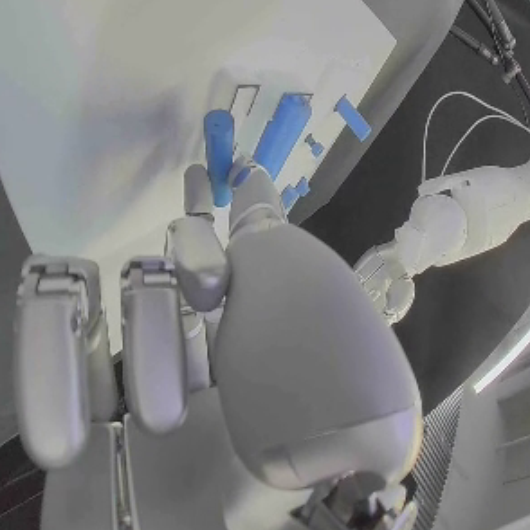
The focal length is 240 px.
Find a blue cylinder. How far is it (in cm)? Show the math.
Position in the image: (292, 114)
Endpoints: (266, 124), (297, 141)
Span in the image = sqrt((297 - 266)^2 + (141 - 124)^2) = 35 px
Physical span: about 2.2 cm
Distance = focal length * physical span / span in the image = 240 * 2.2 / 35 = 15.1 cm
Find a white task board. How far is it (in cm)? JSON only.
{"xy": [109, 4], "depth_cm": 5.8}
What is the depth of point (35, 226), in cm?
9.3
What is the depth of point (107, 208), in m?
0.126
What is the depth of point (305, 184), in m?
0.331
